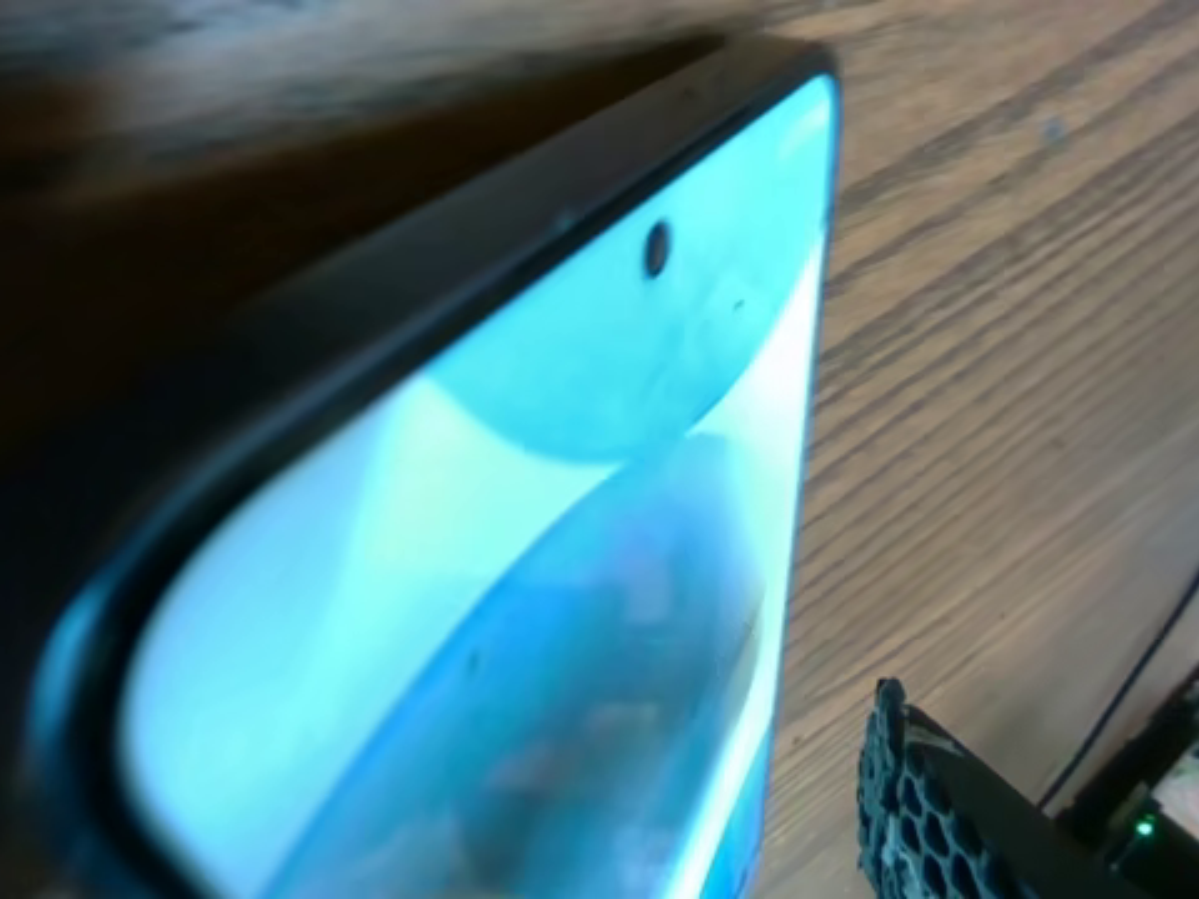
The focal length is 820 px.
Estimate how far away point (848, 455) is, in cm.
12.0
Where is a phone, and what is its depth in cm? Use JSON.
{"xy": [420, 565], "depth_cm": 5.6}
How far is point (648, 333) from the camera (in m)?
0.065
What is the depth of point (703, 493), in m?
0.082
